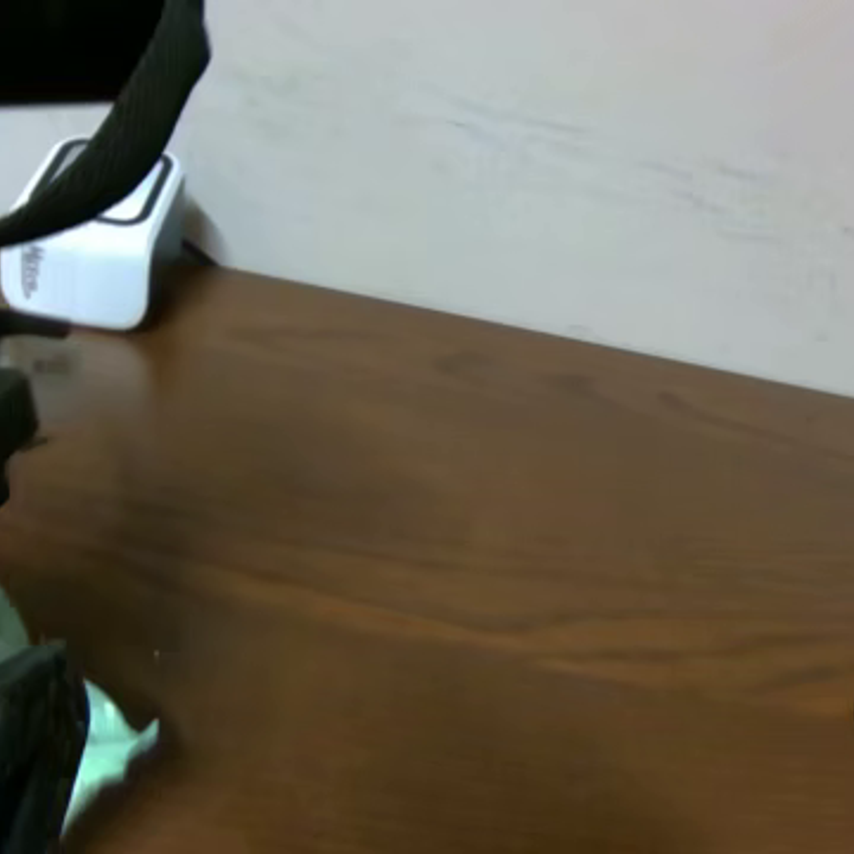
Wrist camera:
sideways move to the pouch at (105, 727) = Left 11.4 cm.
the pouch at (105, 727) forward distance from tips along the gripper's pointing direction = 11.1 cm.
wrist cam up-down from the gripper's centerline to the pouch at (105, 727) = Down 12.0 cm.
